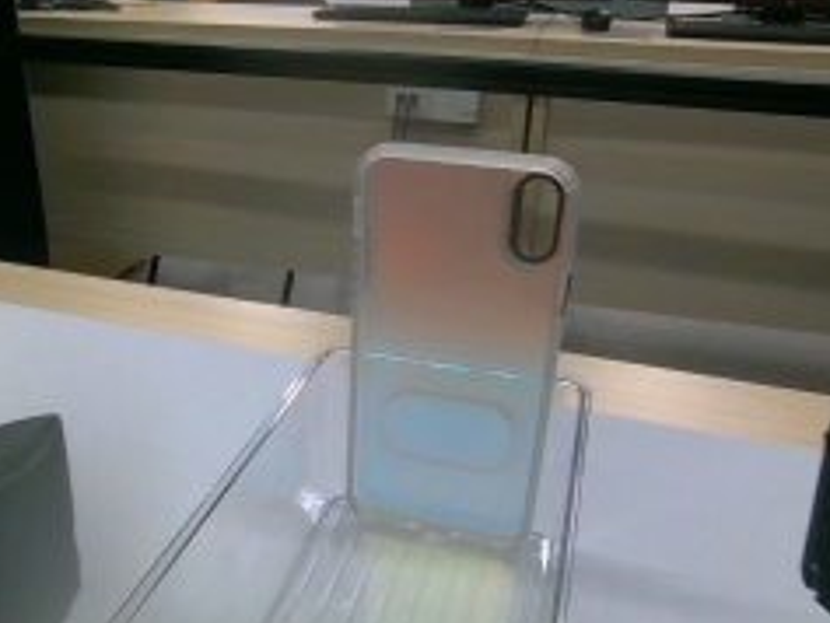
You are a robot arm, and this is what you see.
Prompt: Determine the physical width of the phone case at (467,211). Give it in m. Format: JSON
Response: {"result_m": 0.073}

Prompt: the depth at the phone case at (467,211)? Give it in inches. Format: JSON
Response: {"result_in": 9.8}

